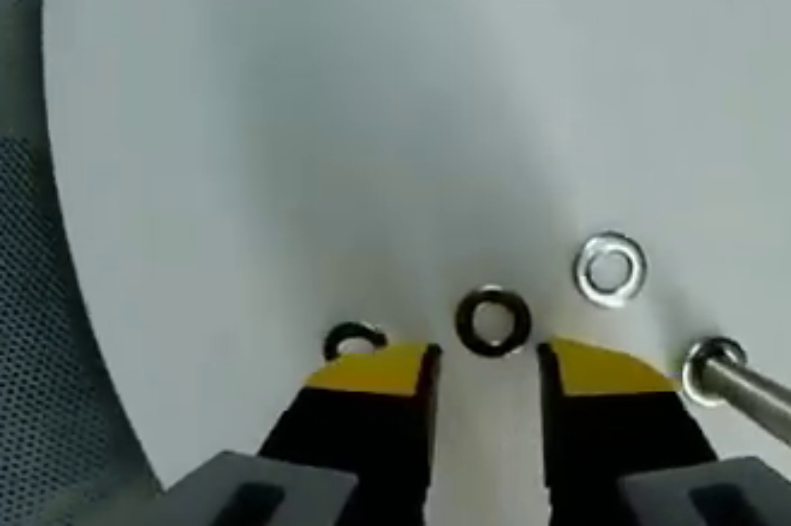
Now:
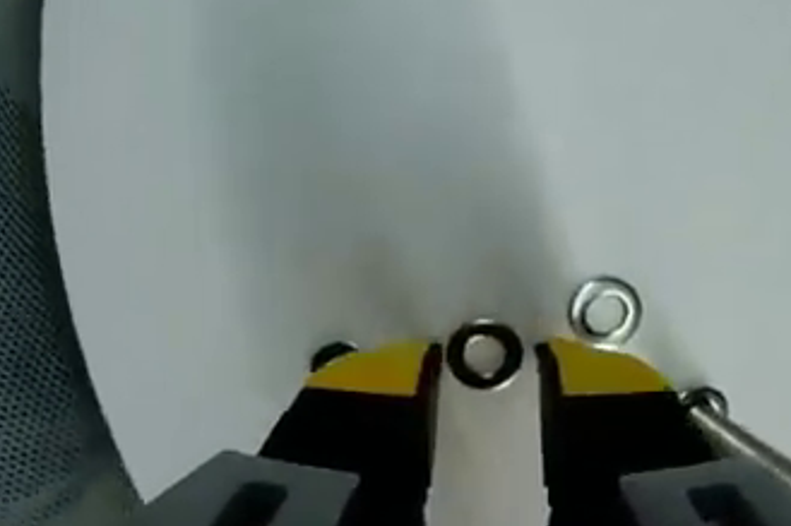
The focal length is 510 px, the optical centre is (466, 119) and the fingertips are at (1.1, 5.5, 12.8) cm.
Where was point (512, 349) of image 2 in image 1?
[520, 317]
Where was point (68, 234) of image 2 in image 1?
[80, 239]
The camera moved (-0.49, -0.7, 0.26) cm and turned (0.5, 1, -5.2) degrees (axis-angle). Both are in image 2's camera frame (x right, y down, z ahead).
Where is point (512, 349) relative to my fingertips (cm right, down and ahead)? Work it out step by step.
Match in image 1: (520, 317)
Lens distortion: too large to triangulate
Estimated depth ≈ 12.3 cm
Right of the camera ≈ 1.2 cm
Down from the camera ≈ 6.0 cm
From the fingertips = (right, down, depth) - fingertips = (1.2, 6.0, 12.3) - (1.1, 5.5, 12.8) = (0.1, 0.5, -0.5) cm
Between the fingers? yes
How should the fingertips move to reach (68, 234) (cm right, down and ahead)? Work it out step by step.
Match in image 1: (80, 239)
Lens distortion: too large to triangulate
Estimated depth ≈ 13.3 cm
Right of the camera ≈ -13.8 cm
Down from the camera ≈ 4.0 cm
From the fingertips = (right, down, depth) - fingertips = (-13.8, 4.0, 13.3) - (1.1, 5.5, 12.8) = (-14.9, -1.5, 0.5) cm
Between the fingers? no
